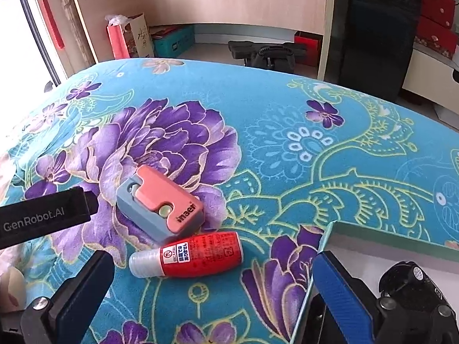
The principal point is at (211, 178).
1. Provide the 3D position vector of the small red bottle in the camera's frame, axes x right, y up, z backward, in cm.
(-1.4, -4.4, -14.5)
